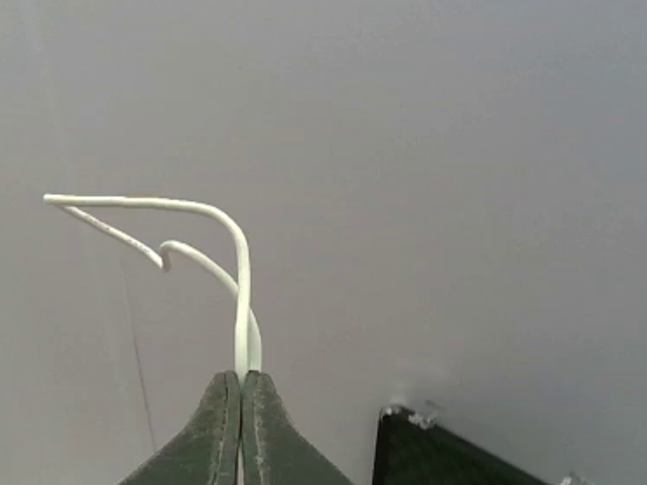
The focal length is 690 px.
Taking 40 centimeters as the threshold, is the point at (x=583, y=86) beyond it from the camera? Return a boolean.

True

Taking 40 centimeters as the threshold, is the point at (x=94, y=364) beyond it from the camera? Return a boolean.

True

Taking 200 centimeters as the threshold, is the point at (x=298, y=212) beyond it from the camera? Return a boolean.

False

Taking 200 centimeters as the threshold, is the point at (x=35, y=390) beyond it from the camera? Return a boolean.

False

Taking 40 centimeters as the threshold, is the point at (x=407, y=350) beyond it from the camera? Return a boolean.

True

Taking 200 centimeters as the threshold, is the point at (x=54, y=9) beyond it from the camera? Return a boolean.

False

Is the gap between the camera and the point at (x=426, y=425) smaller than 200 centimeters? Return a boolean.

True

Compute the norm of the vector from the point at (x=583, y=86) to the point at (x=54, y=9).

~54.3 centimeters

